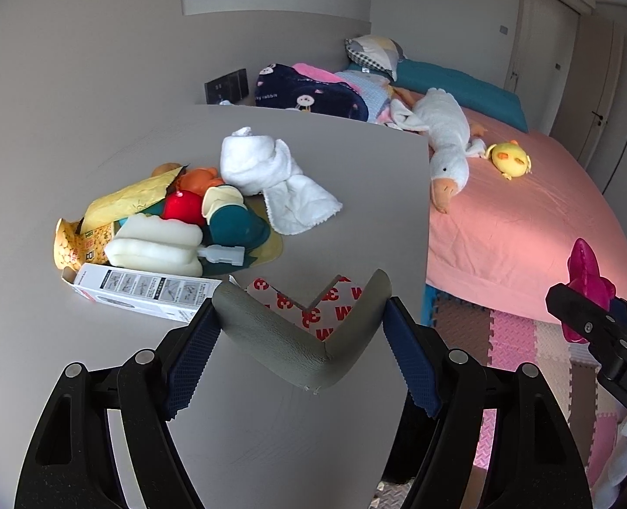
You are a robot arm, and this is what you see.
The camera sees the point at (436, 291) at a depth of 1.08 meters.
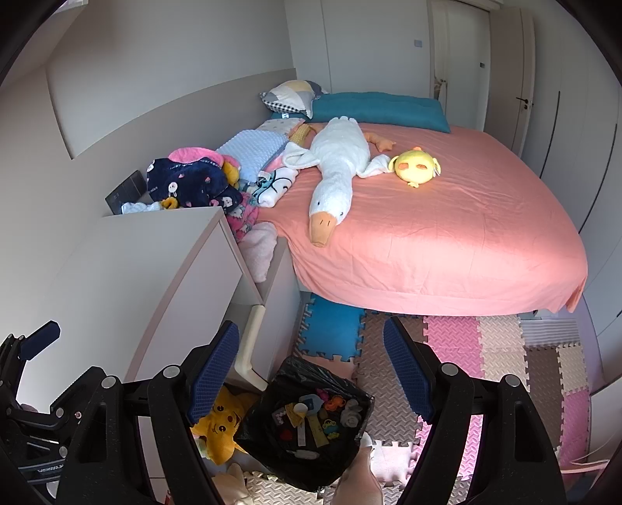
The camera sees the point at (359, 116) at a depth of 1.50 meters.
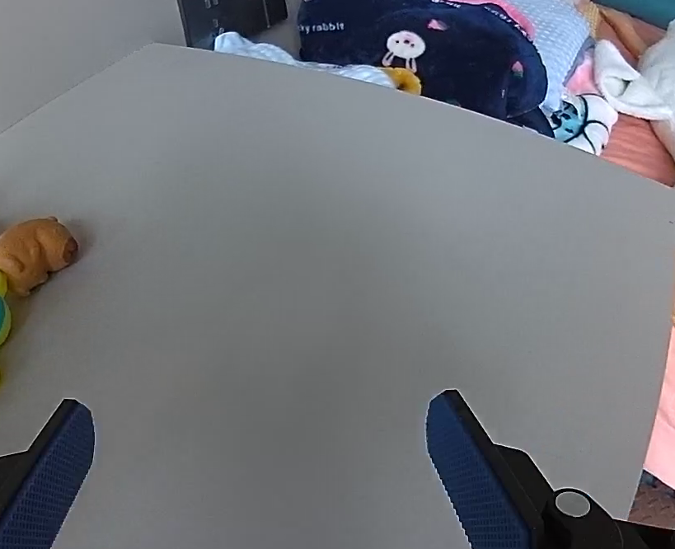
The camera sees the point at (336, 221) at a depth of 0.26 meters.
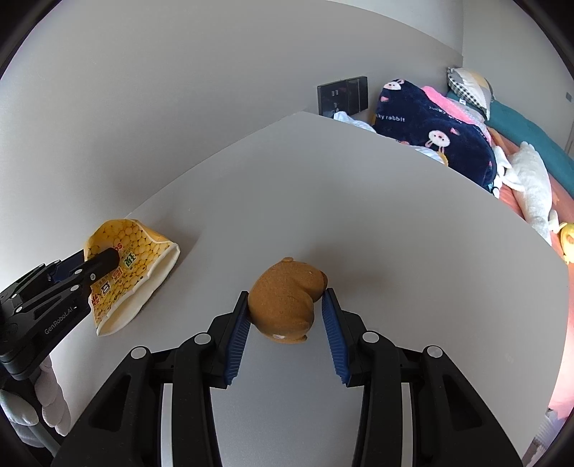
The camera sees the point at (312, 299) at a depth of 0.11 meters.
